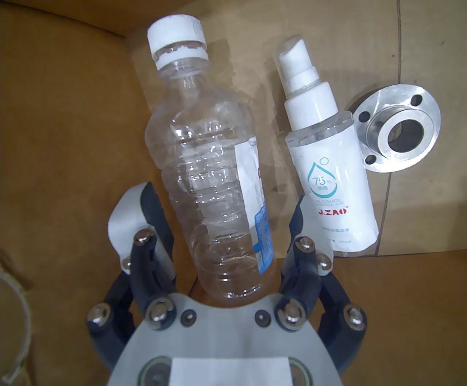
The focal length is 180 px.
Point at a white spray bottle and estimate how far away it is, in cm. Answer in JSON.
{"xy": [321, 141], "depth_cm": 9.4}
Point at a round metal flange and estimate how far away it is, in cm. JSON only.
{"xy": [393, 140], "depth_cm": 11.0}
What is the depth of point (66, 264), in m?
0.083
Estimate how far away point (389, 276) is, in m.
0.132
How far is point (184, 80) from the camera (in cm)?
9.5
